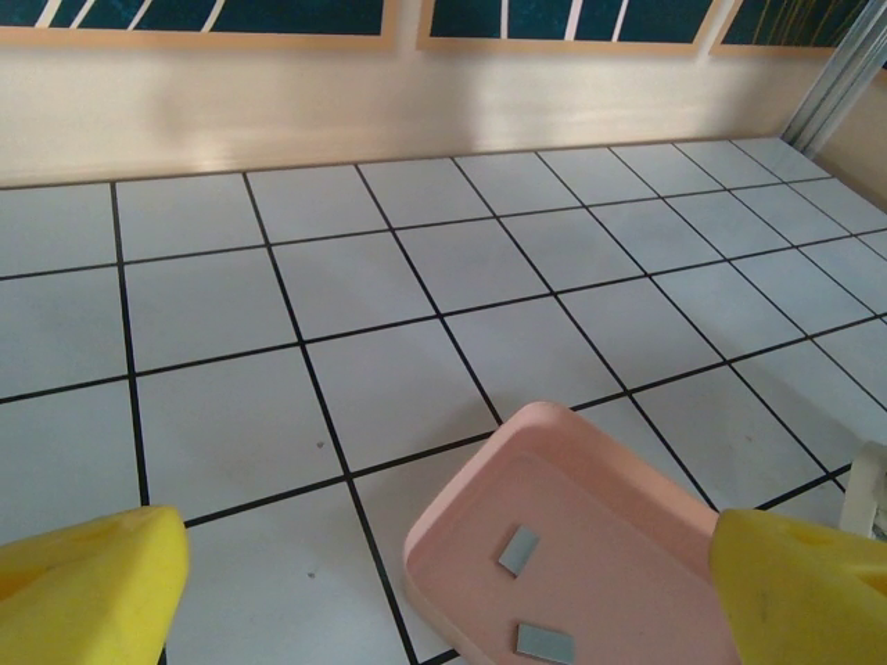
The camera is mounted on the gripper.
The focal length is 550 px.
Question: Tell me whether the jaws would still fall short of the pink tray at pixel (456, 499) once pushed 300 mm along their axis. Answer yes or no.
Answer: no

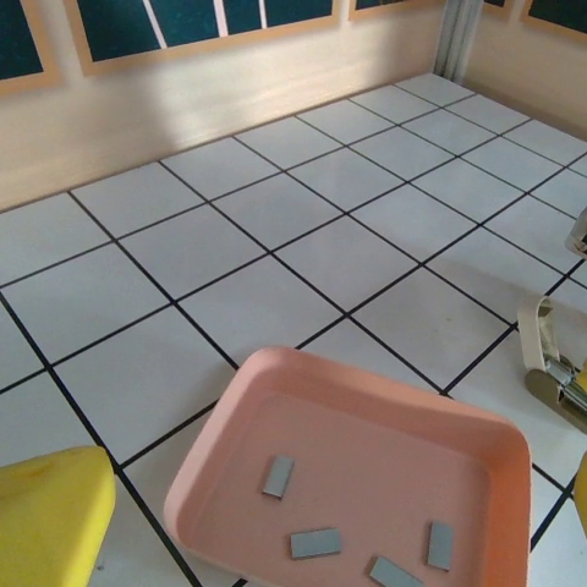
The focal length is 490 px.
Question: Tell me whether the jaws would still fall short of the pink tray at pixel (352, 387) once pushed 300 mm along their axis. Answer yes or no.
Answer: no

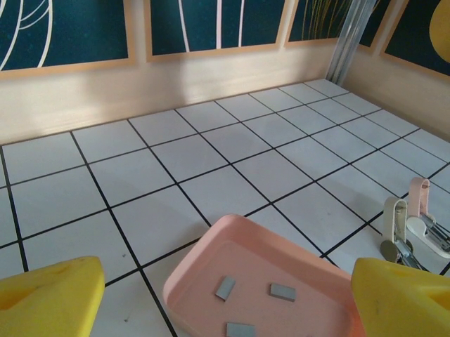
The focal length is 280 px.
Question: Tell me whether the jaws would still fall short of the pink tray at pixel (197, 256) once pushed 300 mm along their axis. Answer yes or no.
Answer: no

